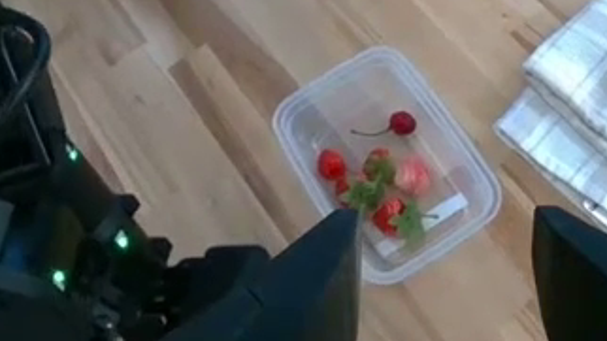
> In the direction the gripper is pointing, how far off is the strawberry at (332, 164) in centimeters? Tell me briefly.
Still 36.8 cm.
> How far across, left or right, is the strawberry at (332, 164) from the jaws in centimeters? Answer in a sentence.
It's 6.3 cm to the left.
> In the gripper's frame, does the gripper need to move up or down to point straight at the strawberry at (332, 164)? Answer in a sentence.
You'd move down.
